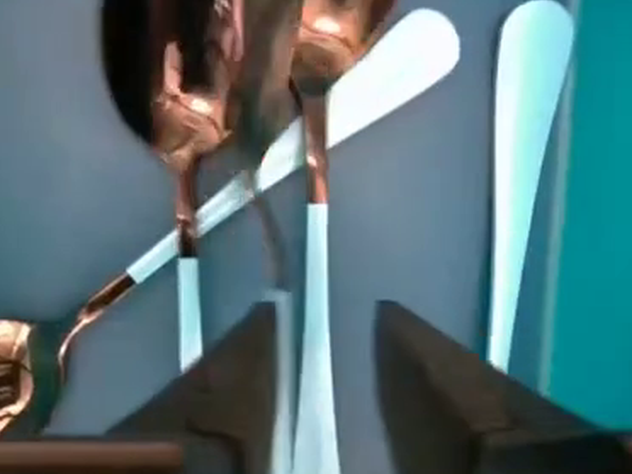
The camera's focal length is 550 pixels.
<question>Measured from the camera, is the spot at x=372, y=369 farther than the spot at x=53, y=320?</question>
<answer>yes</answer>
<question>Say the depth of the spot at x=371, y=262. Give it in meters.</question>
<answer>0.145</answer>
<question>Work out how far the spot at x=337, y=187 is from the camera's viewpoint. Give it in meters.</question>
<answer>0.140</answer>
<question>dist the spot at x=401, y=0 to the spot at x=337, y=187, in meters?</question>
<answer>0.049</answer>
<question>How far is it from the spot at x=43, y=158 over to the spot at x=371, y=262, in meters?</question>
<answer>0.085</answer>
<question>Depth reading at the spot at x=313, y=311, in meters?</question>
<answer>0.139</answer>
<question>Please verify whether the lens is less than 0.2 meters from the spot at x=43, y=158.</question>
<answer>yes</answer>
